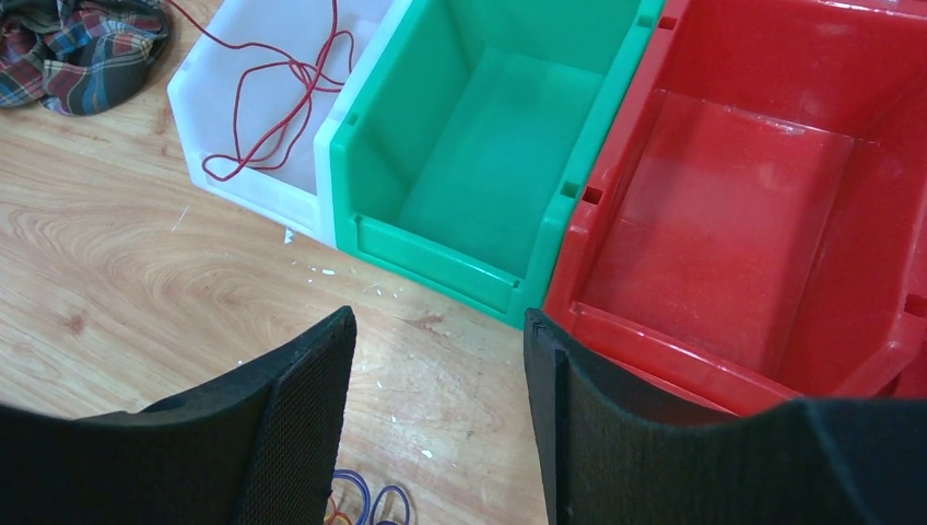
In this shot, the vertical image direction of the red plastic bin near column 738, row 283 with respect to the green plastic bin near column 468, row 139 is down.
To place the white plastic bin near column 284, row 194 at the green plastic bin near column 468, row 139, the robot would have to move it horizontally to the right in the image.
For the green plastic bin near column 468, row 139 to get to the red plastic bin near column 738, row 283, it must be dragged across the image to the right.
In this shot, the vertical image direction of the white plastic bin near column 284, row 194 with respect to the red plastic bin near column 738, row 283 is up.
